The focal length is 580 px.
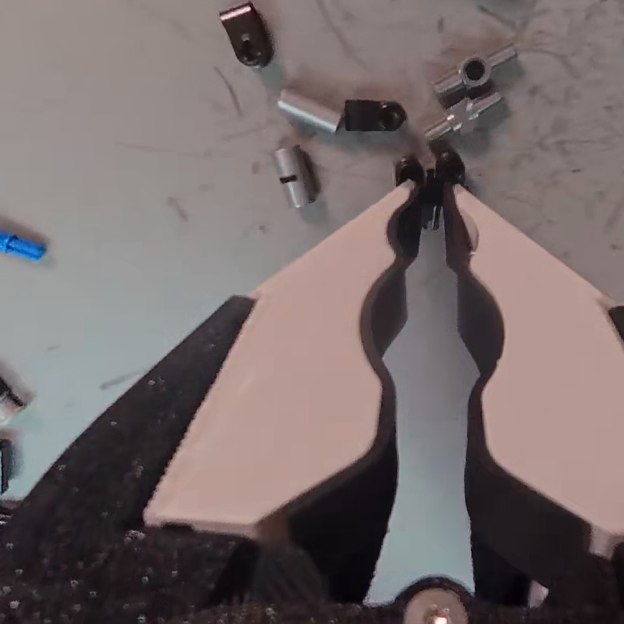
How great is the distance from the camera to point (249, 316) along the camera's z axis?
98mm

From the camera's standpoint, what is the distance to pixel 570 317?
87mm

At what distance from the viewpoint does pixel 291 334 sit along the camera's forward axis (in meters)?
0.09

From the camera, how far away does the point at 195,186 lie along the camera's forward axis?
166 millimetres

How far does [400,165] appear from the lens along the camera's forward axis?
0.15m

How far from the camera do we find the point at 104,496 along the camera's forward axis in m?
0.07

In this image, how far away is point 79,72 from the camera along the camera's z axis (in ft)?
0.52

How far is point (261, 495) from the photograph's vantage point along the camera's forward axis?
7.2cm

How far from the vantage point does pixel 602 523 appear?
0.06 m
